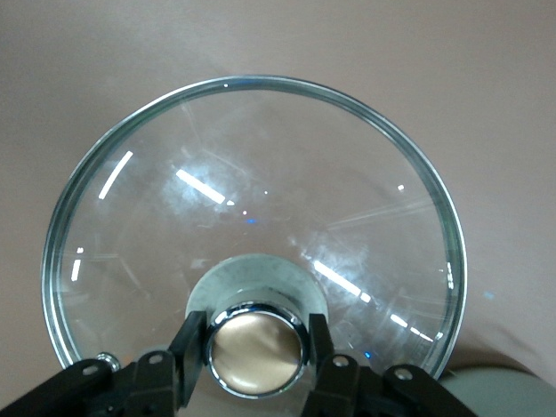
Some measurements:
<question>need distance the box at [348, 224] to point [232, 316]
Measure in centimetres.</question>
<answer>Not found</answer>
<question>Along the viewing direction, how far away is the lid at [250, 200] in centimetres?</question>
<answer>33.8 centimetres</answer>
